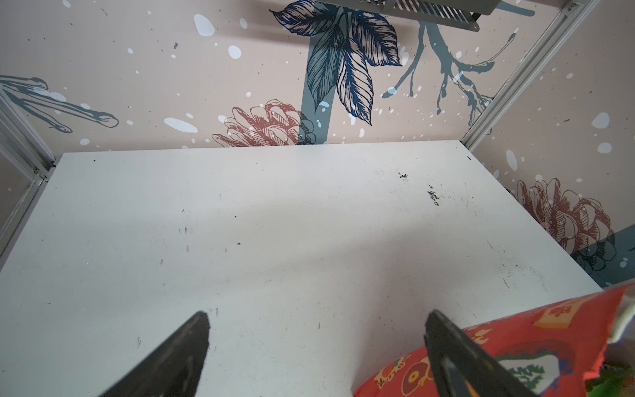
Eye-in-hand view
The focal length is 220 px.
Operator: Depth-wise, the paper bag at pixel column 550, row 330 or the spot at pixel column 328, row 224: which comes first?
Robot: paper bag at pixel column 550, row 330
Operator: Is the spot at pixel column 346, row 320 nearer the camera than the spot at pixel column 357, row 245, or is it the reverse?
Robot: spot at pixel column 346, row 320
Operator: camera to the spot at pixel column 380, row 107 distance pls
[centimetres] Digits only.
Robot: 63.9
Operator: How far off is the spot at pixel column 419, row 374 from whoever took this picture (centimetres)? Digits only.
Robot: 22.9
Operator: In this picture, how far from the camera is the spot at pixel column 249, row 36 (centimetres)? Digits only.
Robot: 43.2
